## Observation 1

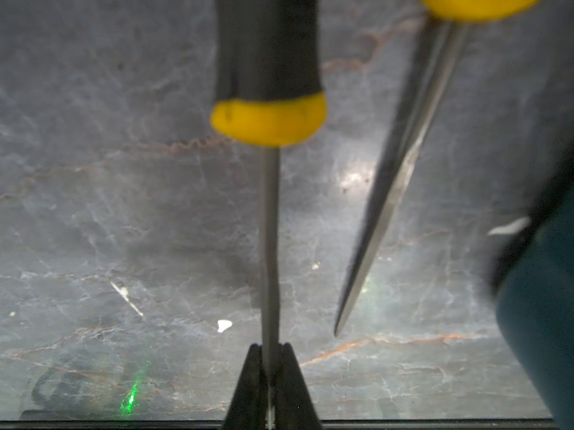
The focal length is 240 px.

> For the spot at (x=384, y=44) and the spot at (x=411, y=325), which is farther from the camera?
the spot at (x=411, y=325)
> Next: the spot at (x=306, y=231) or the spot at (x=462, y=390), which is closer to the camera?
the spot at (x=306, y=231)
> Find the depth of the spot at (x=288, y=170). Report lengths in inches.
2.7 in
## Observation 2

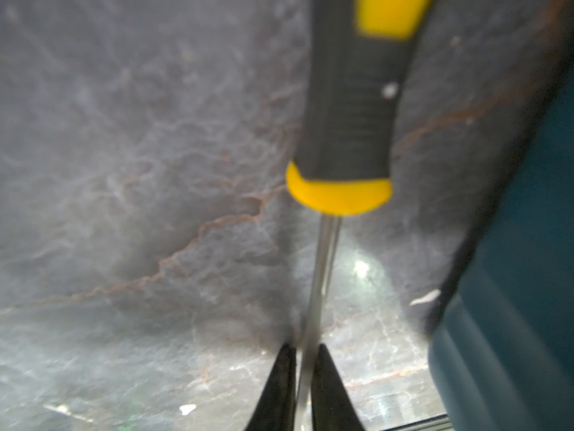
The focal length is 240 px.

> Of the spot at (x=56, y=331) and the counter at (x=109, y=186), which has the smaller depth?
the counter at (x=109, y=186)
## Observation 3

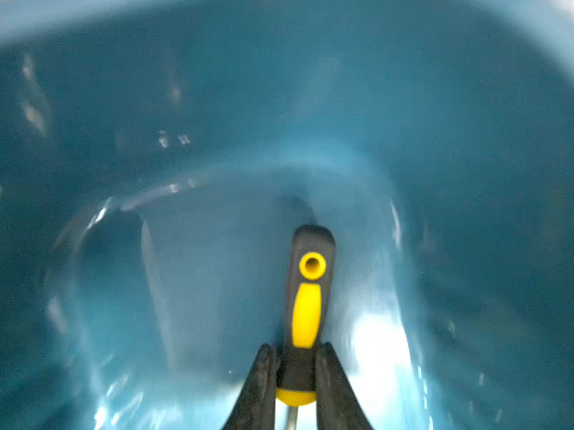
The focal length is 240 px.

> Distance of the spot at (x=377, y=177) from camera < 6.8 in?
yes
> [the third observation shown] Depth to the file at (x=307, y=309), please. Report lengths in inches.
3.0 in
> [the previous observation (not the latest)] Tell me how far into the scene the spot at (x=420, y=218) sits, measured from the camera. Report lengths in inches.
2.5 in
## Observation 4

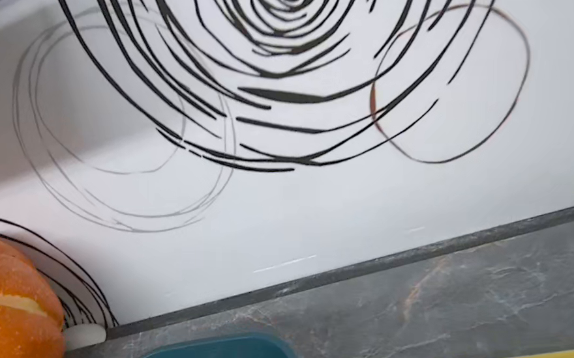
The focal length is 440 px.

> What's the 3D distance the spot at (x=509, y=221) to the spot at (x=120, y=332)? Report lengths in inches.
17.3 in
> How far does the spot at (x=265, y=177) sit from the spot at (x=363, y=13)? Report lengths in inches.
5.9 in
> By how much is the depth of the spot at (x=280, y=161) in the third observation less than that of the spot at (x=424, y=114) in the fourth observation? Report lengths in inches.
11.5 in
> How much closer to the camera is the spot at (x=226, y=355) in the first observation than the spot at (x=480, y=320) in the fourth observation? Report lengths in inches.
7.7 in
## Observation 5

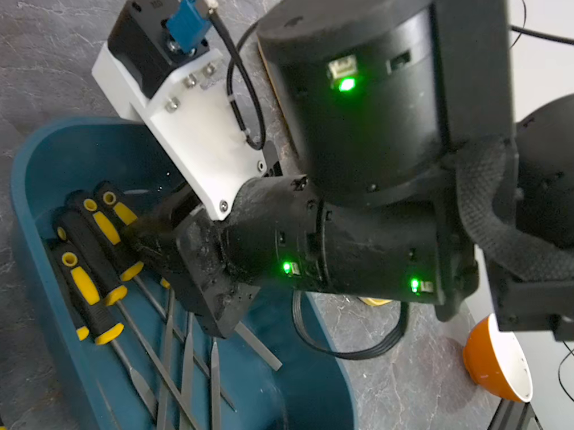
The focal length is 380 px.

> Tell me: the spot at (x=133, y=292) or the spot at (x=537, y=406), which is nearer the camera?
the spot at (x=133, y=292)
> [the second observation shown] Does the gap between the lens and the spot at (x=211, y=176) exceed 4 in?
no
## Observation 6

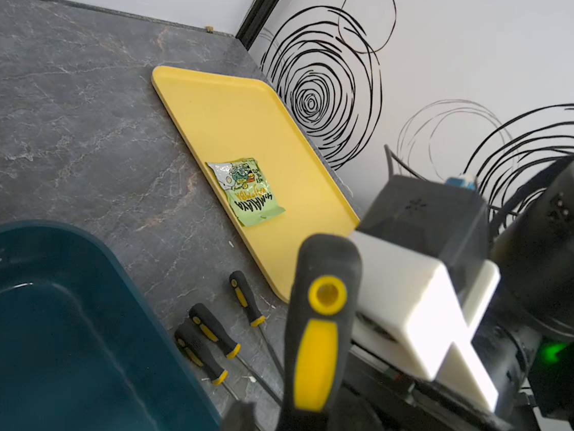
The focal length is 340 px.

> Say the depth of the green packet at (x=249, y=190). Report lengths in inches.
19.5 in
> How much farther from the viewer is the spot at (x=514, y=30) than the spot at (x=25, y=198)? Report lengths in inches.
9.0 in
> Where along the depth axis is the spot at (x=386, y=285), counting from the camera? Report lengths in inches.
3.5 in
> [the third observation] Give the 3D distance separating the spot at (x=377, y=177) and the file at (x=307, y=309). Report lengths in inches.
2.0 in
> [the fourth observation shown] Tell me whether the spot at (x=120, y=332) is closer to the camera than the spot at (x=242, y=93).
no
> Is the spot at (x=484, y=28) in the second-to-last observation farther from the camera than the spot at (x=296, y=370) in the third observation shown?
yes
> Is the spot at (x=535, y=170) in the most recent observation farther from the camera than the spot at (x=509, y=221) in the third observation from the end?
yes
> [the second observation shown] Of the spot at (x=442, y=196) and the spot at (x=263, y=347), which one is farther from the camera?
the spot at (x=263, y=347)
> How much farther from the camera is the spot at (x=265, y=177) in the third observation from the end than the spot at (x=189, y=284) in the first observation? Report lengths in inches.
12.7 in
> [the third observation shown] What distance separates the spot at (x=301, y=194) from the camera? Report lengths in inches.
3.6 in
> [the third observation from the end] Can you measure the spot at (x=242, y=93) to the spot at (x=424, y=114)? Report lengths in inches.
6.0 in
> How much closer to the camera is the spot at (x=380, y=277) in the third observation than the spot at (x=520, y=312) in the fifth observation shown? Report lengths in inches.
1.6 in
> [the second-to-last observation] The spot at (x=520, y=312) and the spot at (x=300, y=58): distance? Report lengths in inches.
4.3 in
